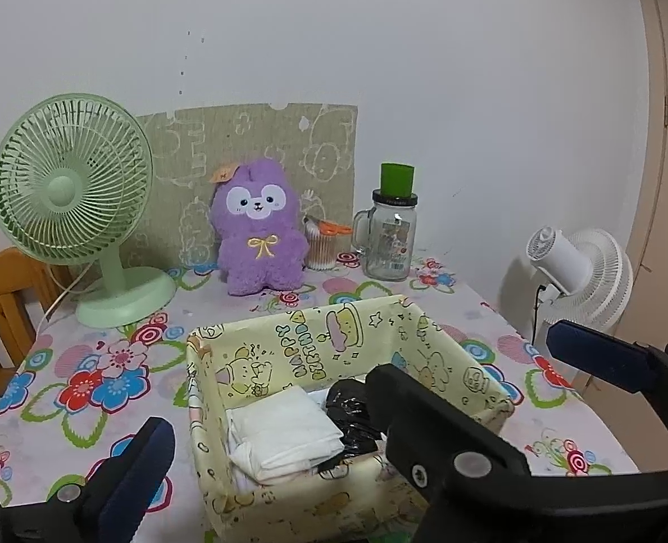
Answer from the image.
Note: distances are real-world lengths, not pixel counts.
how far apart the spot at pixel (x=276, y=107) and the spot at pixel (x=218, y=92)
10.3 cm
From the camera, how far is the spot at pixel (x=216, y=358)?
26.2 cm
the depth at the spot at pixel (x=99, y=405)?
28.3 cm
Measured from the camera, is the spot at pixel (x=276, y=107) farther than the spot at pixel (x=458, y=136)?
No
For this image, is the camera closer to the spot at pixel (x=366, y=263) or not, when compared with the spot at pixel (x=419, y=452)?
No
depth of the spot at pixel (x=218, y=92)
50.3 cm
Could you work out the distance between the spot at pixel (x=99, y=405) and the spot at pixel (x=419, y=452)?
35.9 cm
